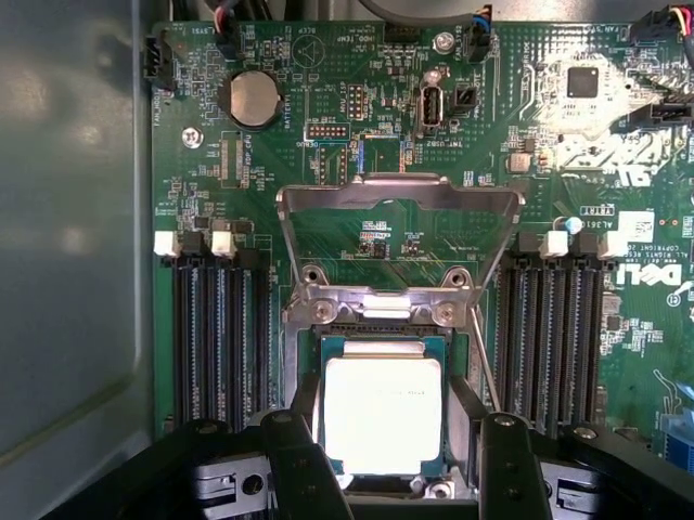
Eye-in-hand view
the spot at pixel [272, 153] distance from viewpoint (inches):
6
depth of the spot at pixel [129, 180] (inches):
6
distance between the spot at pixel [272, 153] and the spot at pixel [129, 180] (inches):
2
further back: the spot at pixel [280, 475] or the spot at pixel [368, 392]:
spot at pixel [368, 392]
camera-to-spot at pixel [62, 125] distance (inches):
5
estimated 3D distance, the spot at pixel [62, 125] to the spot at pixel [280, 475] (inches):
4
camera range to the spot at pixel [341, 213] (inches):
6
